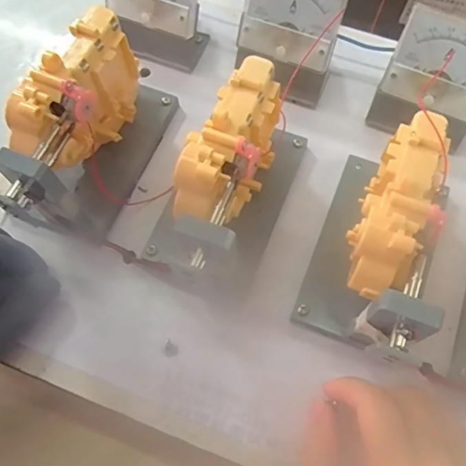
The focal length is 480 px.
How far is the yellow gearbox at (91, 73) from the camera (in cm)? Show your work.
Endpoints: (124, 34), (11, 150)
Actual span ≈ 9.6 cm
Span in the image = √((124 − 11)² + (150 − 34)²) = 162 px
Distance = focal length × actual span / span in the image = 480 × 9.6 / 162 = 28.4 cm
